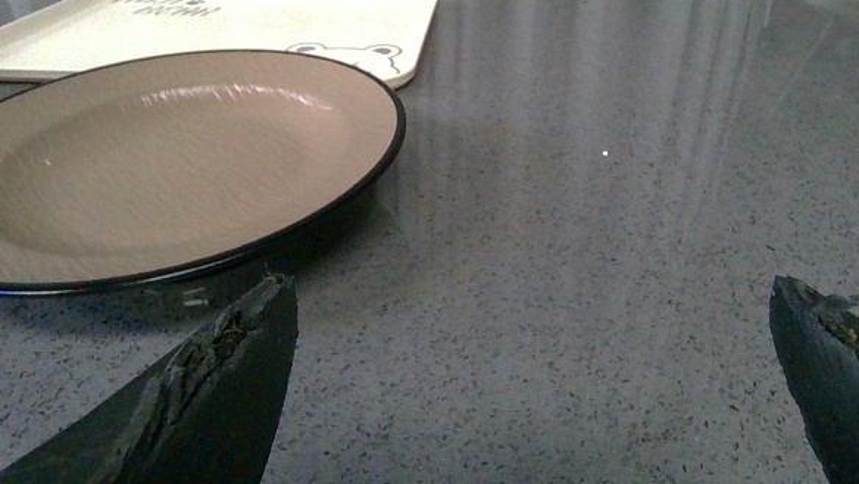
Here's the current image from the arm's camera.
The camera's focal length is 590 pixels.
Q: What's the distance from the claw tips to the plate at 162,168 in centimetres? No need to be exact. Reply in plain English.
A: Roughly 28 cm.
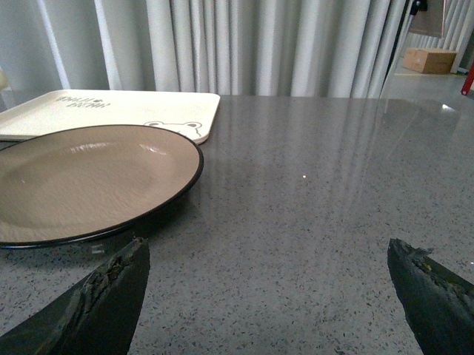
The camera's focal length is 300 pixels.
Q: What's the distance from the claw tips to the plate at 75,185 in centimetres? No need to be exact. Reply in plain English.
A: Roughly 28 cm.
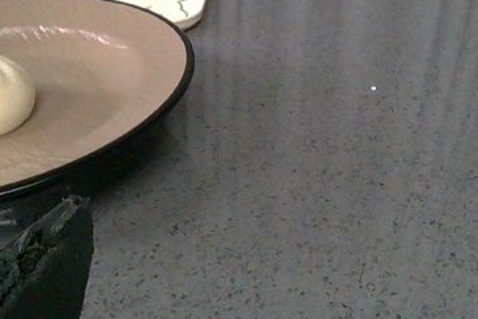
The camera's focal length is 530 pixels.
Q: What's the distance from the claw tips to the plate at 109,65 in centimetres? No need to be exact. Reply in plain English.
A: Roughly 26 cm.
